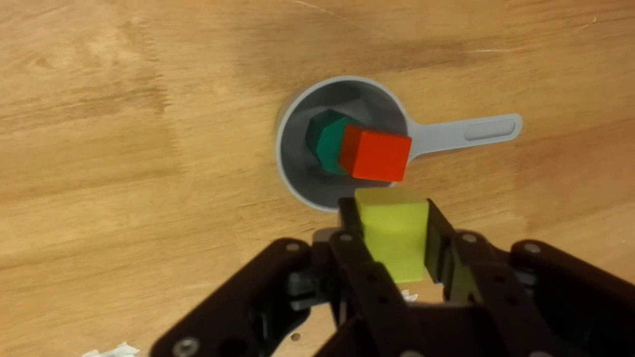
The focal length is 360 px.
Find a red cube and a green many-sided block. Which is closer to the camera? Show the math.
Red cube: at (375, 150), depth ≈ 21.4 cm
Green many-sided block: at (327, 124), depth ≈ 23.8 cm
Compare the depths: 21.4 < 23.8
Answer: red cube
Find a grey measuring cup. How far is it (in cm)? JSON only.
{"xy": [349, 94], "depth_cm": 26.3}
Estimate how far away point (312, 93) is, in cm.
26.0
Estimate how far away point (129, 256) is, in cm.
27.9
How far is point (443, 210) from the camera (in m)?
0.333
